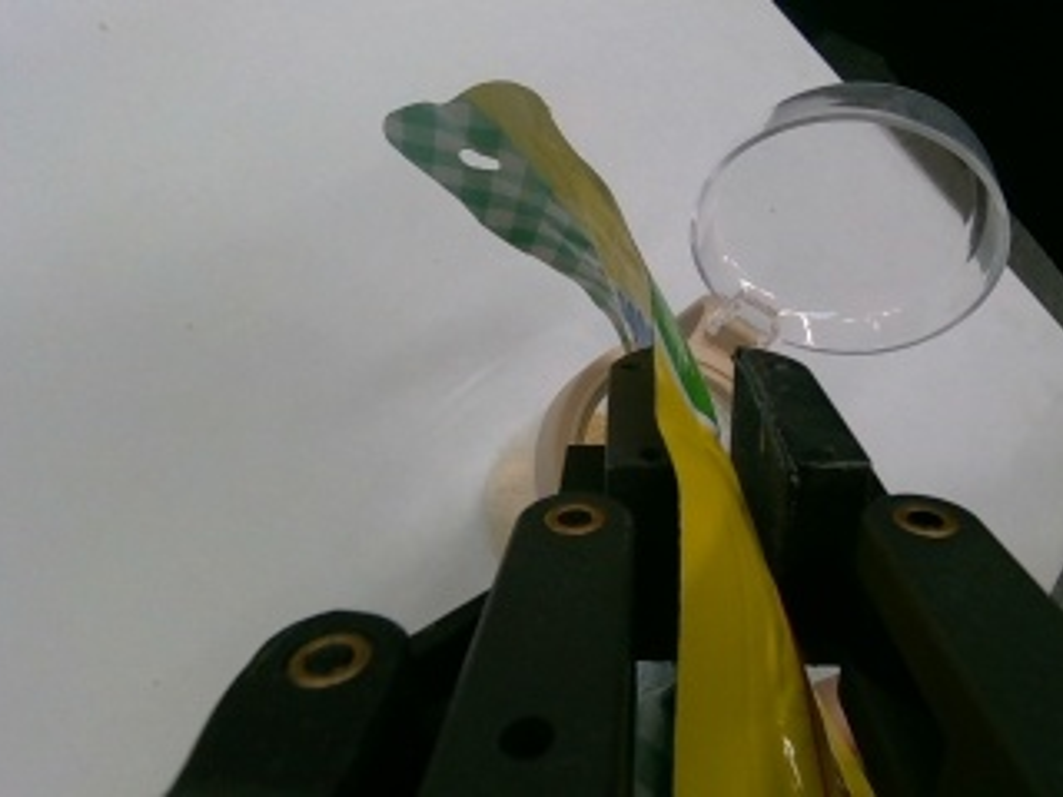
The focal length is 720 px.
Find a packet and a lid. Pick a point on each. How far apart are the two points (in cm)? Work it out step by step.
Packet: at (712, 549), depth ~ 8.0 cm
Lid: at (848, 214), depth ~ 19.4 cm
Difference across the image ~ 8.3 cm
Depth difference = 19.4 - 8.0 = 11.4 cm
Distance = sqrt(difference across the image**2 + depth difference**2) = sqrt(8.3**2 + 11.4**2) = 14.1 cm
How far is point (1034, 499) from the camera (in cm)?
39.2
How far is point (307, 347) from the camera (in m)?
0.270
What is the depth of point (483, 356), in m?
0.295
